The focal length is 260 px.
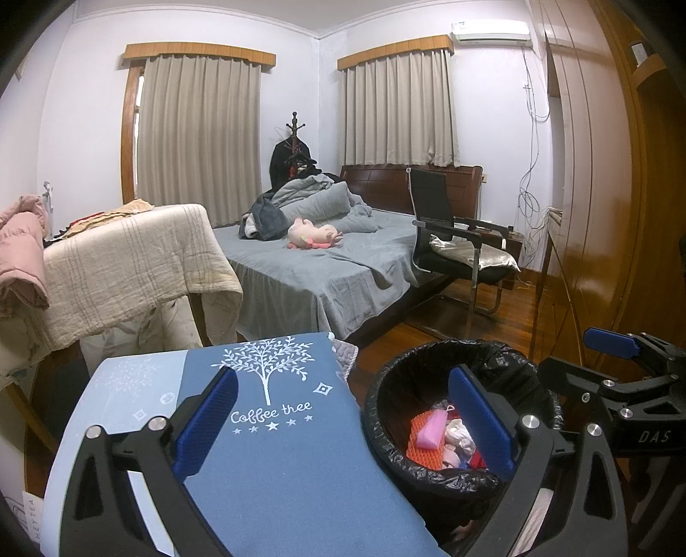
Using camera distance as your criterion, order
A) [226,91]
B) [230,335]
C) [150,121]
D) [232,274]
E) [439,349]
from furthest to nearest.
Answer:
[226,91], [150,121], [230,335], [232,274], [439,349]

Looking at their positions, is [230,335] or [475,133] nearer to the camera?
[230,335]

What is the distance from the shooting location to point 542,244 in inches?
75.26

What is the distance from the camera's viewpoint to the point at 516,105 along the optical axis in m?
1.610

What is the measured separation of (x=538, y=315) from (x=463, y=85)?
7.621ft

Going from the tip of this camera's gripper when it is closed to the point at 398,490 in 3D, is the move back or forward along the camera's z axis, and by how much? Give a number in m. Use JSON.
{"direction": "forward", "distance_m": 0.124}

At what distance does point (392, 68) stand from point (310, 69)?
4.203ft

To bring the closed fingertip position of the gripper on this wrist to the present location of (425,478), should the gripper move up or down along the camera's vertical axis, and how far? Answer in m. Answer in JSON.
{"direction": "down", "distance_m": 0.187}

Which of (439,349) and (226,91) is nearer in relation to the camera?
(439,349)

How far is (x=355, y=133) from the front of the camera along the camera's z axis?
2799 millimetres

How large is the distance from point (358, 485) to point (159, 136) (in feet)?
9.497

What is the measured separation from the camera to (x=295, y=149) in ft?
9.255

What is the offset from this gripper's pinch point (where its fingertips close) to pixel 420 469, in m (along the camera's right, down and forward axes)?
(0.094, 0.181, 0.126)

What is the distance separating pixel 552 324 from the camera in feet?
2.472

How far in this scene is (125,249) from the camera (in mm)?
537

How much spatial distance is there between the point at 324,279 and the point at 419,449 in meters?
0.769

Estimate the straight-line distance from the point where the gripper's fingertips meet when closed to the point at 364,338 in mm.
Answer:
1204

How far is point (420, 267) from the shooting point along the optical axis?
1.446 meters

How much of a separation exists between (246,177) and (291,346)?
9.013 ft

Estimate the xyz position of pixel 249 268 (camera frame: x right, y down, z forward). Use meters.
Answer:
(-0.470, -0.118, 1.263)

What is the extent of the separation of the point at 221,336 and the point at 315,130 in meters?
3.321

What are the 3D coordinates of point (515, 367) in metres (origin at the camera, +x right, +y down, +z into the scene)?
(0.330, 0.145, 0.410)

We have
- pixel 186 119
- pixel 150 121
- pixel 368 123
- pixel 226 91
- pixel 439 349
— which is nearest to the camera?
pixel 439 349

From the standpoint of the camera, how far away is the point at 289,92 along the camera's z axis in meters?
2.638

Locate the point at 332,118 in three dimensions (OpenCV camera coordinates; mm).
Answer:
(-144, -2347, 2983)

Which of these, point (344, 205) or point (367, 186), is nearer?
point (344, 205)

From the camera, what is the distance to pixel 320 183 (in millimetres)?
1754
